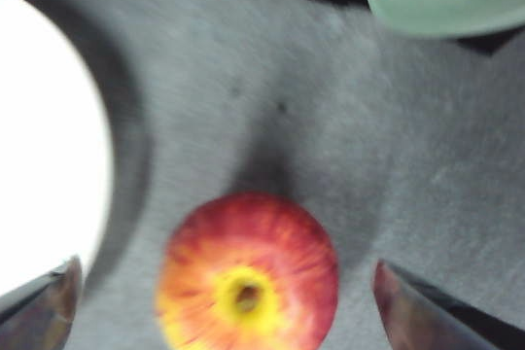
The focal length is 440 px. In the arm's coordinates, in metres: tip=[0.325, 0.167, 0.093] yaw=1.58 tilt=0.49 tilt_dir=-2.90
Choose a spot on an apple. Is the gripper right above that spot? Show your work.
Apple: pixel (246, 299)
Spot straight below the gripper: (234, 267)
Gap right in the picture ≈ 0.004 m
Gap up in the picture ≈ -0.011 m
Picture right, in the arm's axes = (cos(yaw), sin(yaw)) = (cos(1.58), sin(1.58)) = (-0.009, 1.000)
Picture up, in the arm's axes = (-sin(yaw), cos(yaw)) = (-1.000, -0.009)
Move = gap right × picture right + gap up × picture up = 0.004 × (-0.009, 1.000) + (-0.011) × (-1.000, -0.009) = (0.011, 0.004) m
Goal = tip + move = (0.325, 0.167) + (0.011, 0.004) = (0.336, 0.171) m
Length of the move = √(0.011² + 0.004²) = 0.012 m
Lined up (within 0.02 m)? 0.012 < 0.02, so yes
